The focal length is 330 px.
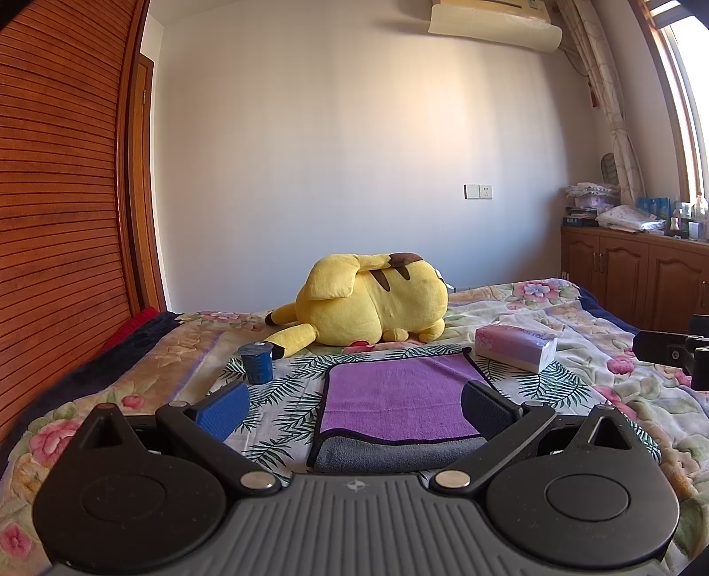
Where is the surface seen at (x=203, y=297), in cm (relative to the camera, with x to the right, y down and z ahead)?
(-90.3, -5.6, 178.3)

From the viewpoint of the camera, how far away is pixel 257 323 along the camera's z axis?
96.0 centimetres

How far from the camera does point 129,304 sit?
2.565 feet

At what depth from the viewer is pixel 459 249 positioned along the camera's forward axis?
173.8 centimetres

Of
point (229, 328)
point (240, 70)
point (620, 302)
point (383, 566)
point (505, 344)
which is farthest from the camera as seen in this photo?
point (240, 70)

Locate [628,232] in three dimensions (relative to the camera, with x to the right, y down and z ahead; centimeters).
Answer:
(126.1, -34.9, 112.6)

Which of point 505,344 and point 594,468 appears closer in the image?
point 594,468

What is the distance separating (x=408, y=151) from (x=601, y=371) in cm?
145.9

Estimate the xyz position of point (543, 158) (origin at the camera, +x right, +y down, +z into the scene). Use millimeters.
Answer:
(1098, -883, 1593)

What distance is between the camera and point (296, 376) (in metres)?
0.59

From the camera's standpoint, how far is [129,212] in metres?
0.75

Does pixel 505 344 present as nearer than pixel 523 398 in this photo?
No

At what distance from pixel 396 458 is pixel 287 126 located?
67.18 inches

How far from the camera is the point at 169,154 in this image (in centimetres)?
154.6

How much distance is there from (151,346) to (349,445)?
23.93 inches

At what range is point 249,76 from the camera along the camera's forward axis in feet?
4.75

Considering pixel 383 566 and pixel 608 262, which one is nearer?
pixel 383 566

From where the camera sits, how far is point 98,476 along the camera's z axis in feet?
0.16

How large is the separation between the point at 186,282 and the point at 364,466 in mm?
1775

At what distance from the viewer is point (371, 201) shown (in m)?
1.67

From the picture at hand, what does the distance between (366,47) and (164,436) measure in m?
2.01

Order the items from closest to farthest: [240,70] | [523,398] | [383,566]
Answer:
[383,566] < [523,398] < [240,70]

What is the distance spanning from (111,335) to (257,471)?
883 mm
